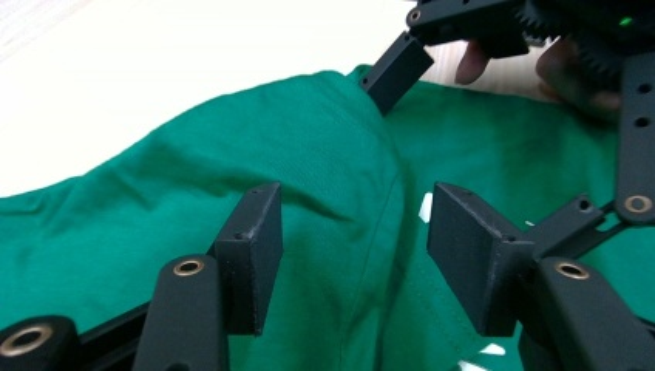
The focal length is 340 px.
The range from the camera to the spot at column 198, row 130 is 4.7 inches.
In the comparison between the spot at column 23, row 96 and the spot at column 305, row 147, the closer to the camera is the spot at column 305, row 147.
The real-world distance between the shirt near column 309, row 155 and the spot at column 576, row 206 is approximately 3.3 inches.
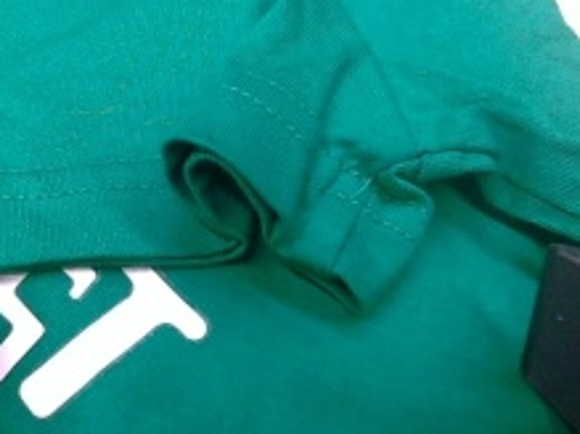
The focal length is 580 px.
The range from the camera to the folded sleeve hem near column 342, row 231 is 3.6 inches.
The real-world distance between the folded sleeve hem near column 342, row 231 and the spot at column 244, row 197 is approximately 0.6 inches.
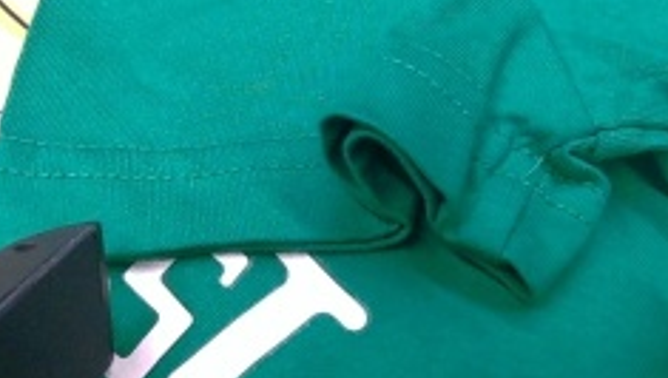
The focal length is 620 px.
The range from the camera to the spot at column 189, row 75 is 4.1 inches.
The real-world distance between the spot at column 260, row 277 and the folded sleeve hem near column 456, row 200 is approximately 1.2 inches.
